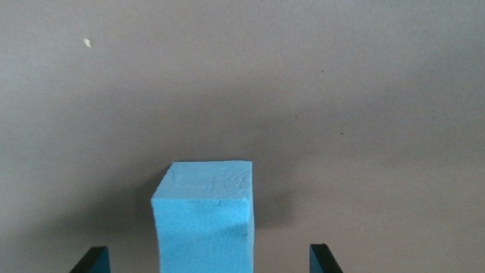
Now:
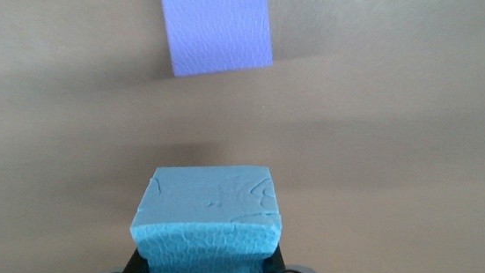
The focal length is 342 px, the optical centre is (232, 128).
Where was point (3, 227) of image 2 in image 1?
[335, 142]
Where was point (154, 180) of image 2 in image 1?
moved
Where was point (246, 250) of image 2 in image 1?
moved
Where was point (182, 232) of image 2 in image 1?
moved
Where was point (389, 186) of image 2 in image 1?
out of view
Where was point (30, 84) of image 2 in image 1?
out of view
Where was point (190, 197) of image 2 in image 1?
moved
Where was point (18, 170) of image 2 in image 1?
[356, 58]
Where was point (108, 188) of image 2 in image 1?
[475, 52]
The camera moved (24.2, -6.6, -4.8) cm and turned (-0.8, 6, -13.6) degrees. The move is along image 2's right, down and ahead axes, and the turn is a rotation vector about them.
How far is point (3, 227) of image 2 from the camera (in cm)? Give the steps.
Match in image 1: (335, 142)
Lens distortion: small
Without the rotation = (335, 142) rotated by (0.8, -6, 13.6) degrees = (292, 156)
Shift in x = 292 - 3 = 289 px
Pixels from centre = 292 - 232 = 60 px
Depth = (focal length * move right - pixels from centre * move ahead) / shift = (342 * 24.2 - 60 * (-4.8)) / 289 = (8276.4 - (-288)) / 289 = 8564.4 / 289 = 29.6 cm
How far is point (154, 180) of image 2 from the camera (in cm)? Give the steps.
Match in image 1: it moved, so can't triangulate
Depth by eye ≈ 16.1 cm
